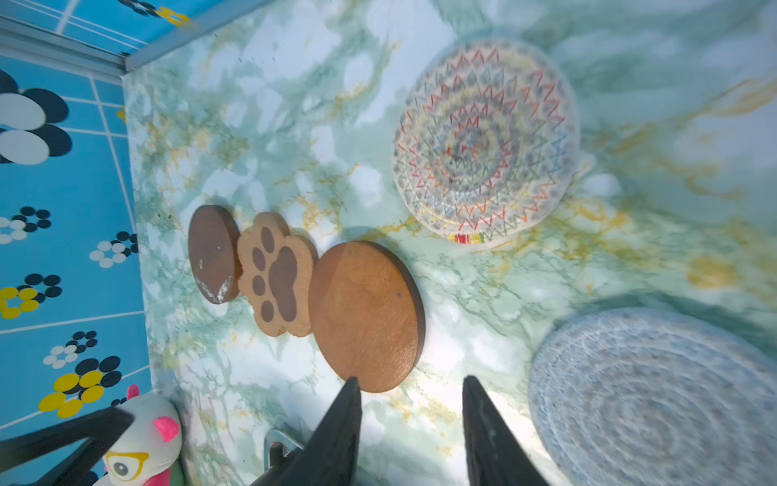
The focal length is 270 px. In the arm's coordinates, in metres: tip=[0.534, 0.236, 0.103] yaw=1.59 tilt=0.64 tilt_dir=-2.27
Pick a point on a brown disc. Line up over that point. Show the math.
Brown disc: pixel (368, 326)
Spot straight below the gripper: (470, 318)
Error right in the image: about -0.073 m
Error up in the image: about -0.017 m
Image right, in the arm's axes = (cos(yaw), sin(yaw)) = (cos(1.59), sin(1.59)) = (-0.019, 1.000)
Image up, in the arm's axes = (-sin(yaw), cos(yaw)) = (-1.000, -0.019)
Move = error right * image right + error up * image up = -0.073 * (-0.019, 1.000) + (-0.017) * (-1.000, -0.019) = (0.018, -0.073) m
Target = tip + move = (0.534, 0.236) + (0.018, -0.073) = (0.552, 0.163) m
Length of the move = sqrt(0.018^2 + (-0.073)^2) = 0.075 m
Lined up to begin with (within 0.02 m)? 0.075 >= 0.02, so no
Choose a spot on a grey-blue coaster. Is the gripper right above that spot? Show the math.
Grey-blue coaster: pixel (654, 393)
Spot straight below the gripper: (470, 318)
Error right in the image: about 0.086 m
Error up in the image: about -0.017 m
Image right, in the arm's axes = (cos(yaw), sin(yaw)) = (cos(1.59), sin(1.59)) = (-0.019, 1.000)
Image up, in the arm's axes = (-sin(yaw), cos(yaw)) = (-1.000, -0.019)
Move = error right * image right + error up * image up = 0.086 * (-0.019, 1.000) + (-0.017) * (-1.000, -0.019) = (0.015, 0.086) m
Target = tip + move = (0.534, 0.236) + (0.015, 0.086) = (0.549, 0.322) m
Length of the move = sqrt(0.015^2 + 0.086^2) = 0.087 m
Lined up (within 0.02 m)? 0.087 >= 0.02, so no
